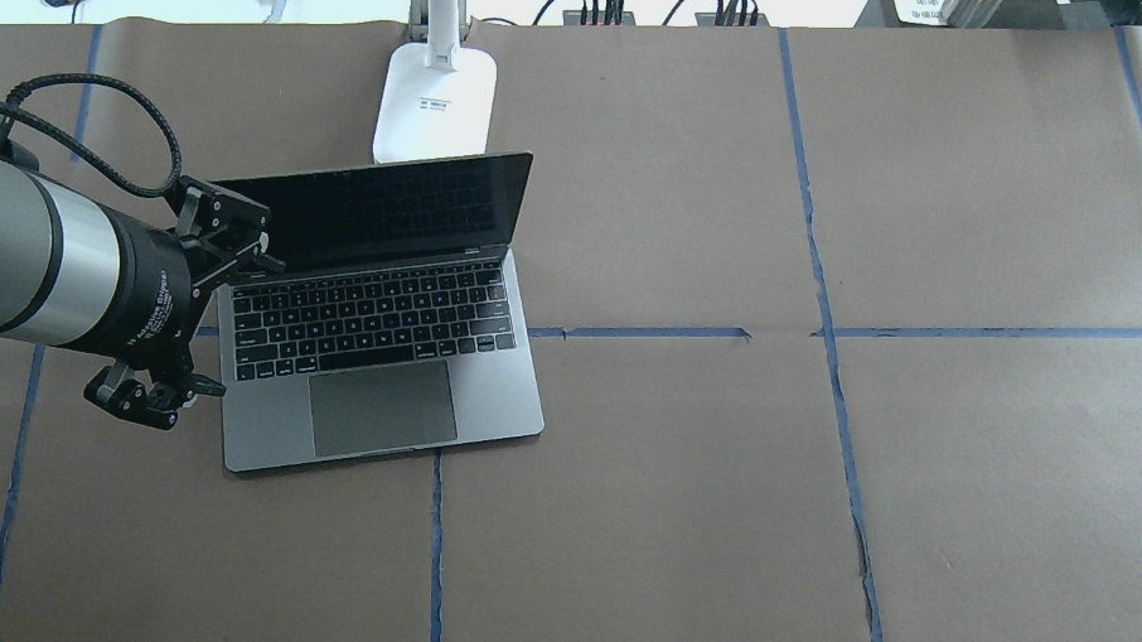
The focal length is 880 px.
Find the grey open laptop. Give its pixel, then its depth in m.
(362, 309), 0.895 m
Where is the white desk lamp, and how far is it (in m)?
(436, 97), 0.970 m
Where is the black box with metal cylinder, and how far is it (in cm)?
(963, 6), 107.8 cm
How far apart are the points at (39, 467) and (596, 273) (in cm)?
58.7
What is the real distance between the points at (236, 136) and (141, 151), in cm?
10.4
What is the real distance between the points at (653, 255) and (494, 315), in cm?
18.7
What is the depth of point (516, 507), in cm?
83.3
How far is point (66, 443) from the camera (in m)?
0.85
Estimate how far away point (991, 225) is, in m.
0.95
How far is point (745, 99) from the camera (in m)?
1.01
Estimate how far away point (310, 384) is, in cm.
86.6
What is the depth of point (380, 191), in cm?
90.8
